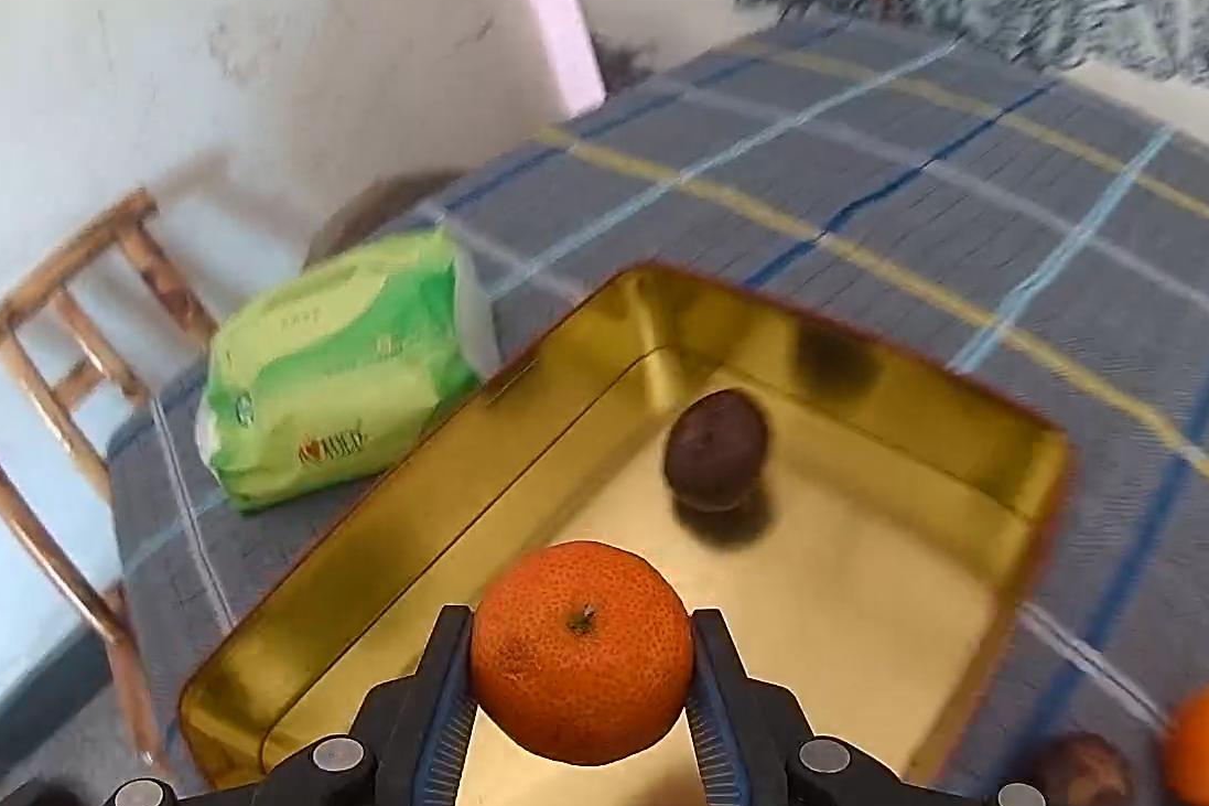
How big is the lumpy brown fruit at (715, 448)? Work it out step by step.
Real size ≈ 4.1 cm
Edges: (700, 511), (731, 389)
Size in pixels = √((731 - 700)² + (511 - 389)²) = 126 px
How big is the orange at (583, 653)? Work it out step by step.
Real size ≈ 3.6 cm
Edges: (471, 653), (691, 653)
Size in pixels = 691 - 471 = 220 px
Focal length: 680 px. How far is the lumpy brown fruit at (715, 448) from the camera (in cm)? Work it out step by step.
Depth = focal length × real size / size in pixels = 680 × 4.1 / 126 = 22.1 cm
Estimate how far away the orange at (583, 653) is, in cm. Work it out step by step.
Depth = focal length × real size / size in pixels = 680 × 3.6 / 220 = 11.1 cm
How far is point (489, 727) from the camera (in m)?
0.203
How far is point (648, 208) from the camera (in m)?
0.367
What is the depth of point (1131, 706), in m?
0.146
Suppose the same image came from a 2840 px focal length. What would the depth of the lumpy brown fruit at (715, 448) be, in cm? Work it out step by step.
Depth = focal length × real size / size in pixels = 2840 × 4.1 / 126 = 92.4 cm
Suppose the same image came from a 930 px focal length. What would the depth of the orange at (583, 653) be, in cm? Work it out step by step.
Depth = focal length × real size / size in pixels = 930 × 3.6 / 220 = 15.2 cm
